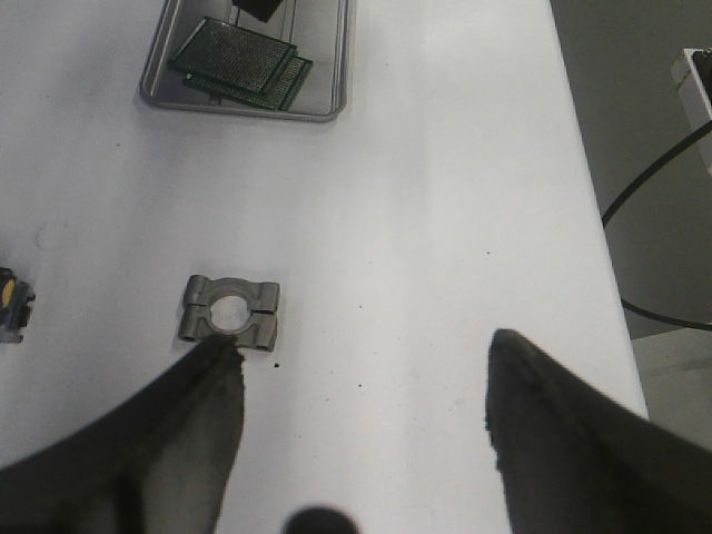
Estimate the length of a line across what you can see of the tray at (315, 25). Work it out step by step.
Actual size ≈ 14.9 cm
Opposite edges: (150, 50), (348, 61)
Apparent size = √((348 - 150)² + (61 - 50)²) = 198 px
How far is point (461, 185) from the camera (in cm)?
38.5
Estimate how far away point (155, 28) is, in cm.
43.7
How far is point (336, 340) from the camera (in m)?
0.320
